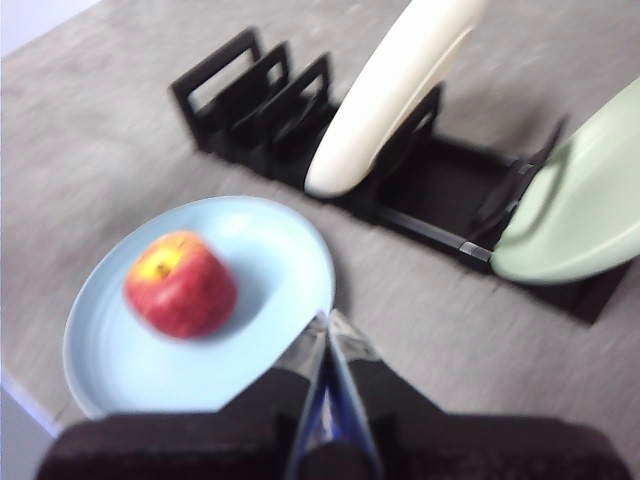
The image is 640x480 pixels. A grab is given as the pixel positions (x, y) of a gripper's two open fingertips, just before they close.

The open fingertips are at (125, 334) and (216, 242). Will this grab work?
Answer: Yes

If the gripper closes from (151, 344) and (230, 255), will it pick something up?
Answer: Yes

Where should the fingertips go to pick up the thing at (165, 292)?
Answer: [[125, 328], [235, 254]]

